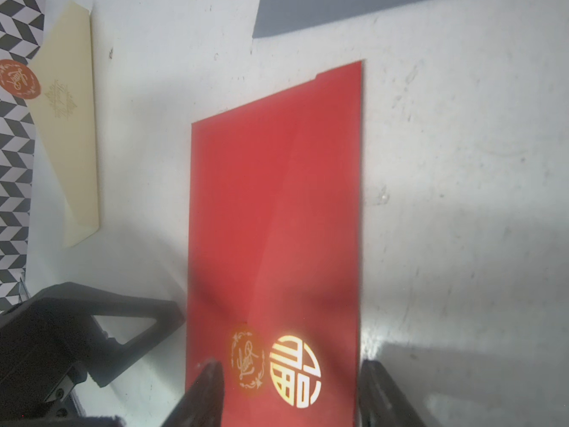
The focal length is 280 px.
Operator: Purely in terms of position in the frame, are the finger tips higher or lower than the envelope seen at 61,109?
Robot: lower
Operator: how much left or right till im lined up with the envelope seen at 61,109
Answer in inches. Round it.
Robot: 8 left
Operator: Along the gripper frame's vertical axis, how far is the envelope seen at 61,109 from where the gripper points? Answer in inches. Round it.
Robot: 2 up
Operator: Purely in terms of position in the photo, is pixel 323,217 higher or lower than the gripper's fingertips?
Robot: higher
